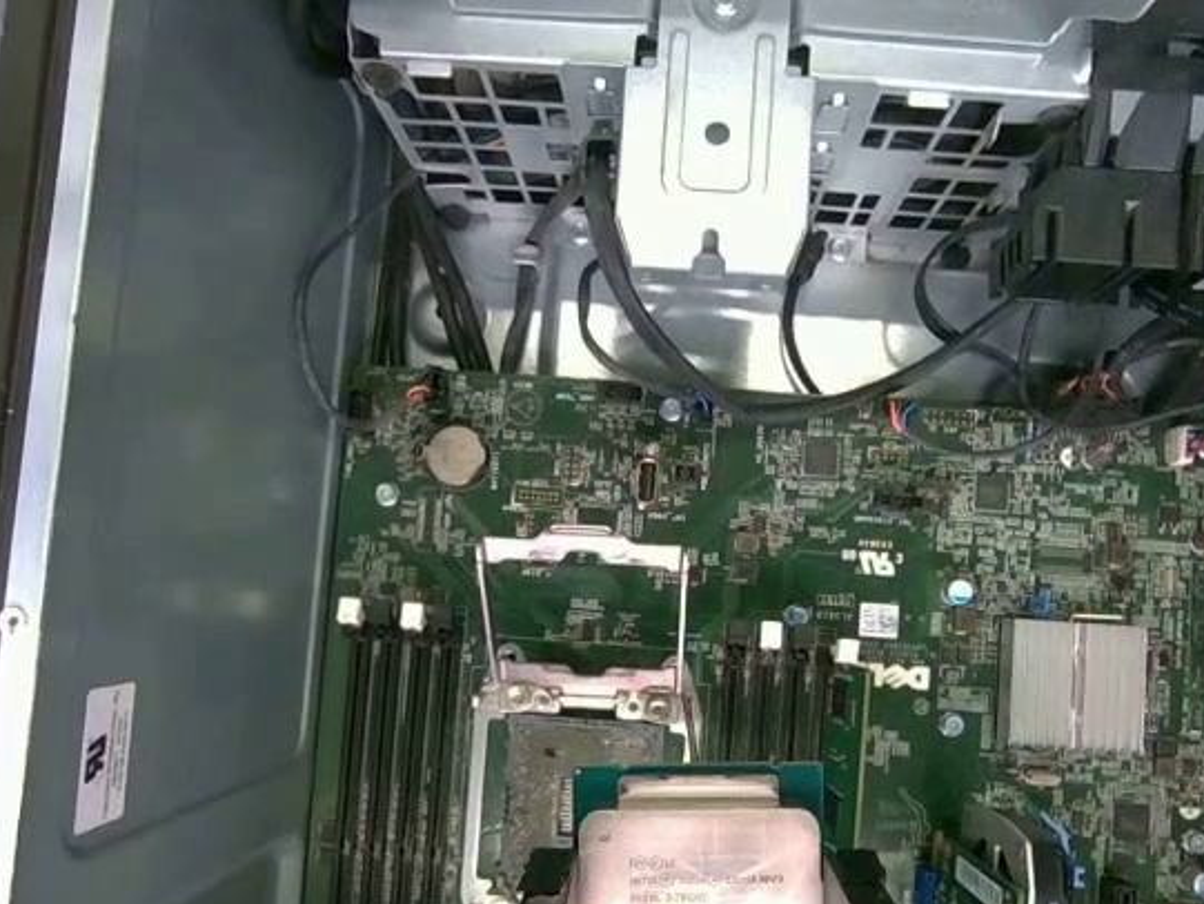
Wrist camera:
[request] Please check if the silver heatsink at (1071, 673)'s width goes beyond 10 centimetres.
[reply] no
